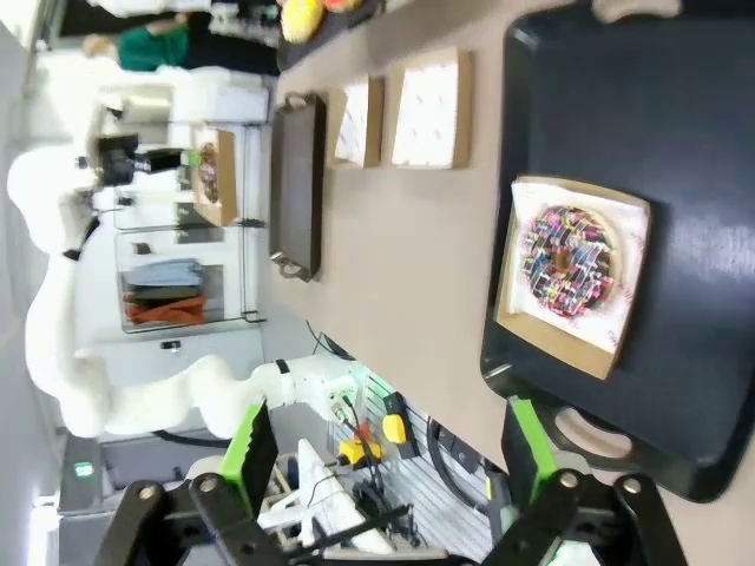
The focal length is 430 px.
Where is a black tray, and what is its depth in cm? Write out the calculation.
Location: (297, 165)
Edges: (294, 277), (300, 94)
Span in pixels = sqrt((300 - 294)^2 + (277 - 94)^2) = 183 px
Real span ≈ 40.5 cm
Distance from the camera = focal length * real span / span in pixels = 430 * 40.5 / 183 = 95.2 cm
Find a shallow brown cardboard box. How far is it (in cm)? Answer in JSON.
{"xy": [572, 350], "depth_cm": 33.8}
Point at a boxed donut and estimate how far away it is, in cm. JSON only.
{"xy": [578, 235], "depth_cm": 31.3}
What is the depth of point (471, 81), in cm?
44.2
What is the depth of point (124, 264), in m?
3.540
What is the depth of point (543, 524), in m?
0.074
